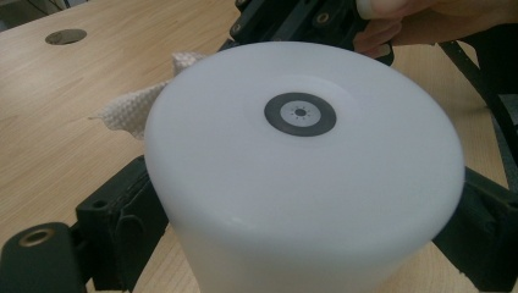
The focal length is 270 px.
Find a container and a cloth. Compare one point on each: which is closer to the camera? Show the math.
Container: at (293, 183), depth ≈ 4.9 cm
Cloth: at (131, 110), depth ≈ 13.1 cm
Depths: 4.9 < 13.1
Answer: container
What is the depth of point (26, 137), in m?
0.227
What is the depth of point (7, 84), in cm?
27.8
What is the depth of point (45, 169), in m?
0.204
